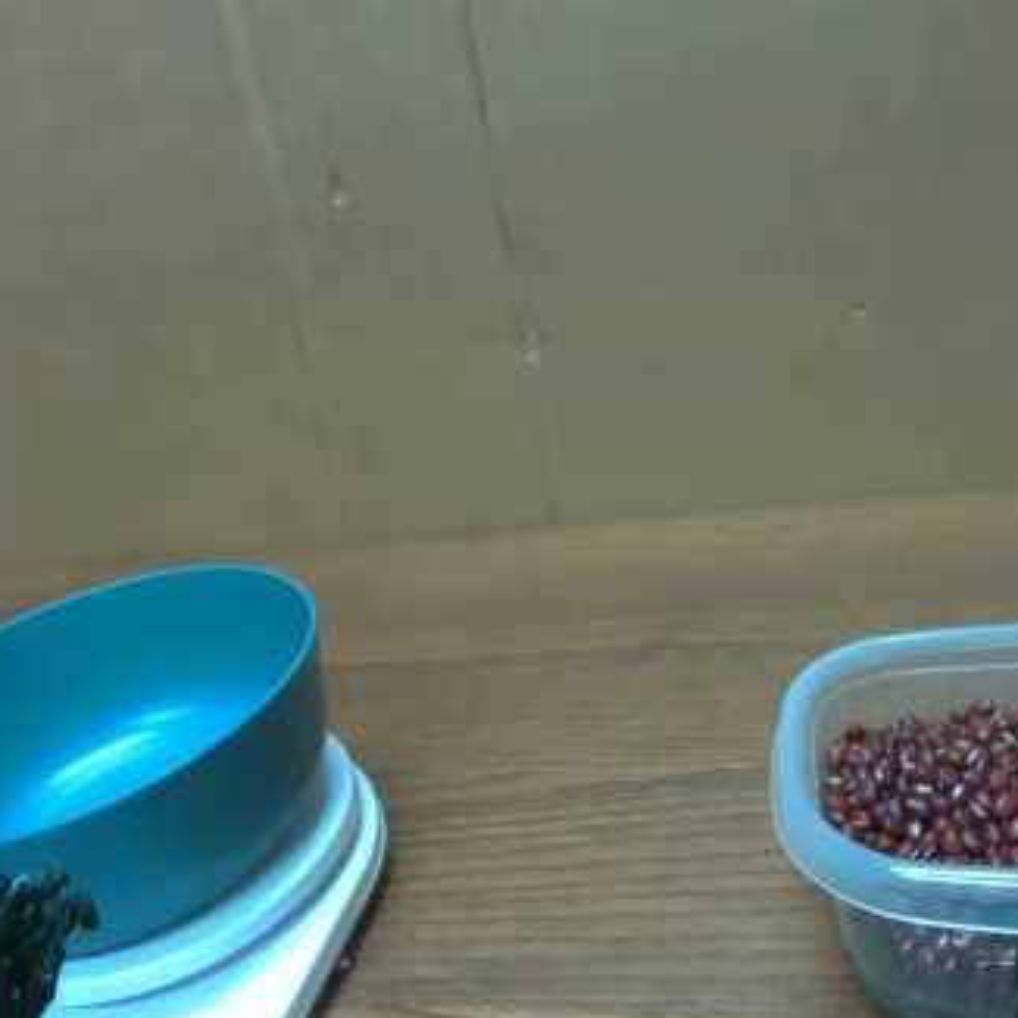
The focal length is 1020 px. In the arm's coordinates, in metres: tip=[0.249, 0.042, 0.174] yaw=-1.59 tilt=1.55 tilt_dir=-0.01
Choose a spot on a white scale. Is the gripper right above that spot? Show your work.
White scale: pixel (179, 1013)
Spot straight below the gripper: below the picture
Gap right in the picture ≈ -0.148 m
Gap up in the picture ≈ 0.145 m
Picture right, in the arm's axes = (cos(yaw), sin(yaw)) = (cos(-1.59), sin(-1.59)) = (-0.019, -1.000)
Picture up, in the arm's axes = (-sin(yaw), cos(yaw)) = (1.000, -0.019)
Move = gap right × picture right + gap up × picture up = -0.148 × (-0.019, -1.000) + 0.145 × (1.000, -0.019) = (0.148, 0.145) m
New position = tip + move = (0.249, 0.042) + (0.148, 0.145) = (0.397, 0.187) m
Distance to move = √(0.148² + 0.145²) = 0.207 m
Lined up (within 0.02 m)? 0.207 ≥ 0.02, so no
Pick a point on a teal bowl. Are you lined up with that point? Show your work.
Teal bowl: pixel (98, 751)
Spot straight below the gripper: below the picture
Gap right in the picture ≈ -0.217 m
Gap up in the picture ≈ 0.262 m
Picture right, in the arm's axes = (cos(yaw), sin(yaw)) = (cos(-1.59), sin(-1.59)) = (-0.019, -1.000)
Picture up, in the arm's axes = (-sin(yaw), cos(yaw)) = (1.000, -0.019)
Move = gap right × picture right + gap up × picture up = -0.217 × (-0.019, -1.000) + 0.262 × (1.000, -0.019) = (0.266, 0.212) m
New position = tip + move = (0.249, 0.042) + (0.266, 0.212) = (0.515, 0.254) m
Distance to move = √(0.266² + 0.212²) = 0.340 m
Lined up (within 0.02 m)? 0.340 ≥ 0.02, so no
